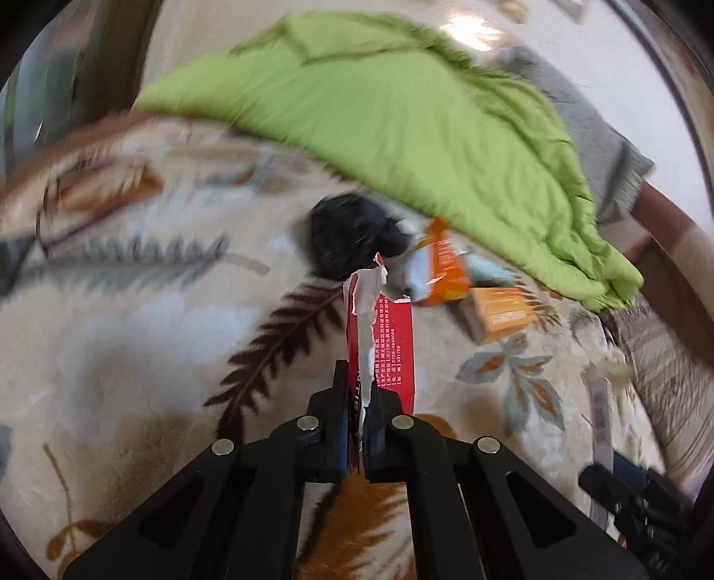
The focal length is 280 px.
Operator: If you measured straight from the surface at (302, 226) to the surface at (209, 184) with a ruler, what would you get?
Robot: 12.6 centimetres.
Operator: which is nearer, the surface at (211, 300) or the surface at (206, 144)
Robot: The surface at (211, 300).
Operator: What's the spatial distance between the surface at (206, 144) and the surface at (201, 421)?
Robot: 37.4 centimetres.
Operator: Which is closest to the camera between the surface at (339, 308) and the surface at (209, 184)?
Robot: The surface at (339, 308).
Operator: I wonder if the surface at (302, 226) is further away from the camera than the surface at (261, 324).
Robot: Yes.
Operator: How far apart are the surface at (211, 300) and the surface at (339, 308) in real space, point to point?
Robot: 9.2 centimetres.
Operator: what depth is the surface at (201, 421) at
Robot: 10.7 centimetres.
